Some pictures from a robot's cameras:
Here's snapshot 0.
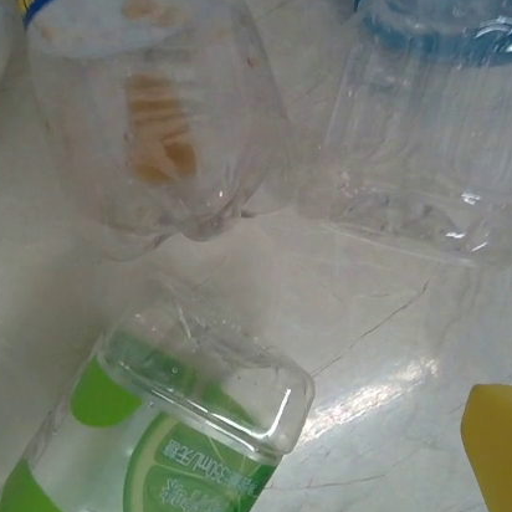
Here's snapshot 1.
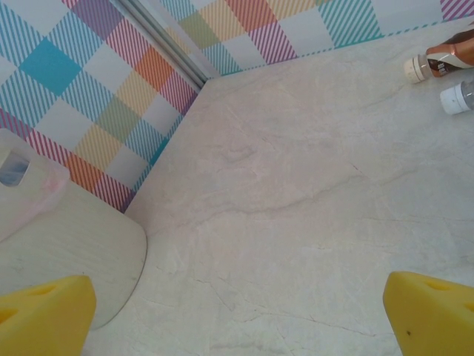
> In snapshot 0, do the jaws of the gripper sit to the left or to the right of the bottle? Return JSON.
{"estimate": "right"}
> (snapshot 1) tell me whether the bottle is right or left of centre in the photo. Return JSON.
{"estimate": "right"}
